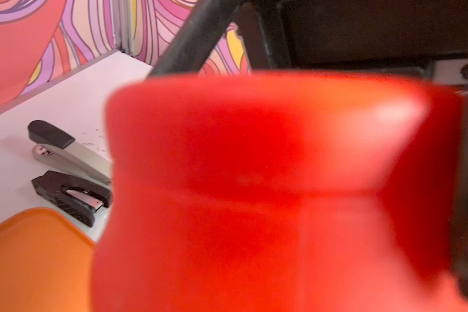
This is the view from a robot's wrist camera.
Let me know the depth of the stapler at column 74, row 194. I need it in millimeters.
367 millimeters.
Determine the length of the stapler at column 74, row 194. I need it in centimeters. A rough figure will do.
10 centimeters.
